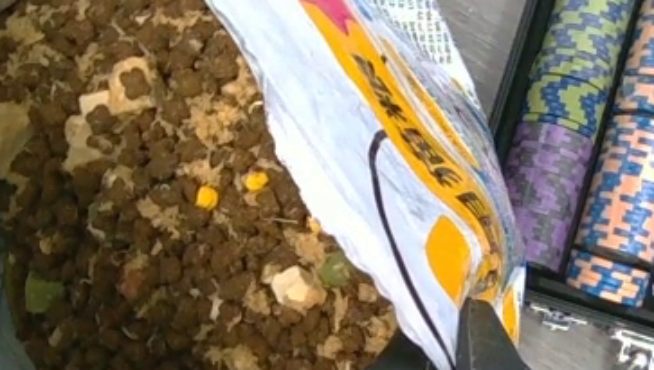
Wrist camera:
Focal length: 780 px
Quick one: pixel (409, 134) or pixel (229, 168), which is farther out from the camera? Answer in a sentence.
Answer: Pixel (229, 168) is farther.
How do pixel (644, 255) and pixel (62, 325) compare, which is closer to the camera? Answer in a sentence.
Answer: Pixel (62, 325) is the nearer one.
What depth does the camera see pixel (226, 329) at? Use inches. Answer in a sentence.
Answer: The camera is 10.3 inches from pixel (226, 329).
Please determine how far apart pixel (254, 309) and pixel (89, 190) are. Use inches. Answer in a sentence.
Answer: I'd say 2.8 inches.
